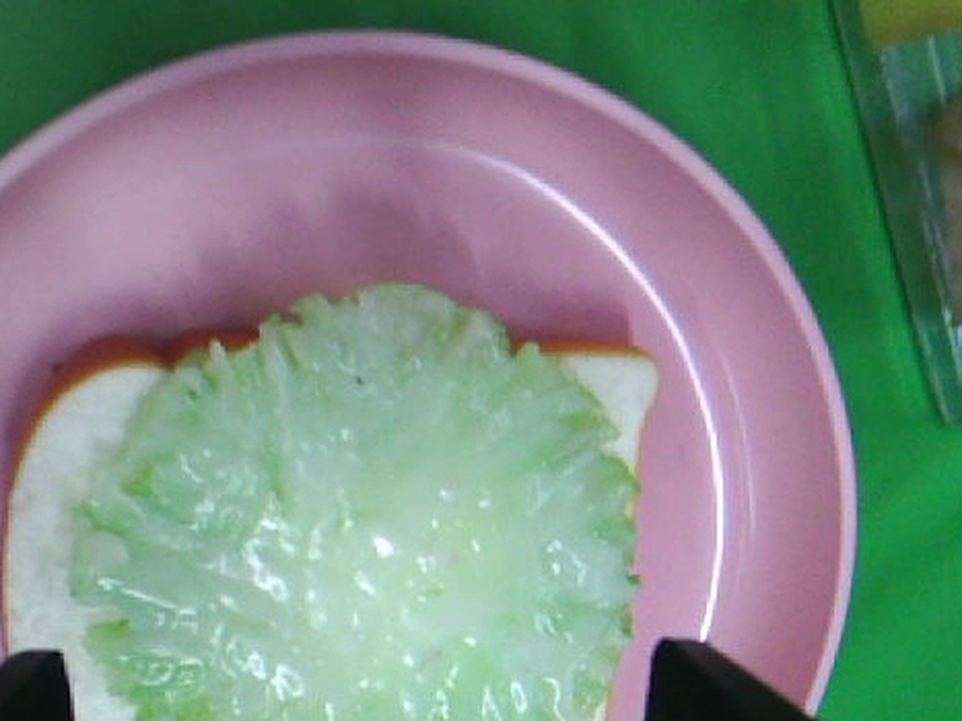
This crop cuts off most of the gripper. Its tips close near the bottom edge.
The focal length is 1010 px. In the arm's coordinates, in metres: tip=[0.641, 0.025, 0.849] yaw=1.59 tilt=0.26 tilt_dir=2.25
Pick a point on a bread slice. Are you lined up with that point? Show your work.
Bread slice: at (83, 421)
Going straight down, the gripper lands at: (263, 523)
Error right in the picture ≈ -0.034 m
Error up in the picture ≈ 0.020 m
Picture right, in the arm's axes = (cos(yaw), sin(yaw)) = (cos(1.59), sin(1.59)) = (-0.019, 1.000)
Picture up, in the arm's axes = (-sin(yaw), cos(yaw)) = (-1.000, -0.019)
Move = error right × picture right + error up × picture up = -0.034 × (-0.019, 1.000) + 0.020 × (-1.000, -0.019) = (-0.019, -0.034) m
Goal = tip + move = (0.641, 0.025) + (-0.019, -0.034) = (0.622, -0.009) m
Length of the move = √((-0.019)² + (-0.034)²) = 0.039 m
Lined up (within 0.02 m)? 0.039 ≥ 0.02, so no
